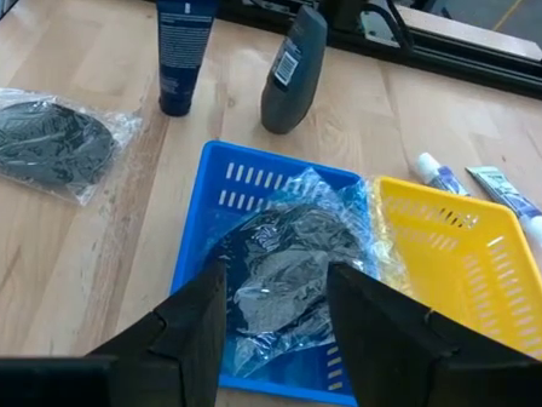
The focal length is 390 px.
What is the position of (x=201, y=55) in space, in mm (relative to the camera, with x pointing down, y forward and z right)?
(-120, 313, -57)

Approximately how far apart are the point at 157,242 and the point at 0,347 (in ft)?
0.358

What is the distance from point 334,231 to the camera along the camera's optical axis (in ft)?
0.735

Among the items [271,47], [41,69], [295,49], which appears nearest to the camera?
[295,49]

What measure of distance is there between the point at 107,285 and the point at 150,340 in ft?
0.650

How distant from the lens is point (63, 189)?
0.878 feet

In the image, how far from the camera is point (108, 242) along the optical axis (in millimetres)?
255

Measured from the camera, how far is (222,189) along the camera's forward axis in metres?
0.283

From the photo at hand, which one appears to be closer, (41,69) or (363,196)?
(363,196)

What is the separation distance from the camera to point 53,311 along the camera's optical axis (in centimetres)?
21.8

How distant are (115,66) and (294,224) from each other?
26.1 centimetres

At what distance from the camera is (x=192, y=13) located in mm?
284

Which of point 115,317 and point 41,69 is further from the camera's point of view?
point 41,69

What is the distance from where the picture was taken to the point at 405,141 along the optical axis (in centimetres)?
42.3

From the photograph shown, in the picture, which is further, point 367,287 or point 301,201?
point 301,201

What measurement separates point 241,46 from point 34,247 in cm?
31.9

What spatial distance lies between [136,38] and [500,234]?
38.4 cm

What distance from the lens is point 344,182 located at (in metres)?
0.276

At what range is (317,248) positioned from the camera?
21.3cm

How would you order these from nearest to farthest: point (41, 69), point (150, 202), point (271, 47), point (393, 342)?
1. point (393, 342)
2. point (150, 202)
3. point (41, 69)
4. point (271, 47)

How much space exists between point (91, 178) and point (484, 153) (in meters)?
0.407

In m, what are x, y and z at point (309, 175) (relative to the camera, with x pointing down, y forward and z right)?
(-0.019, 0.264, 0.025)

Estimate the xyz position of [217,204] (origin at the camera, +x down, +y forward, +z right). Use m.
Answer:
(0.000, 0.291, -0.041)
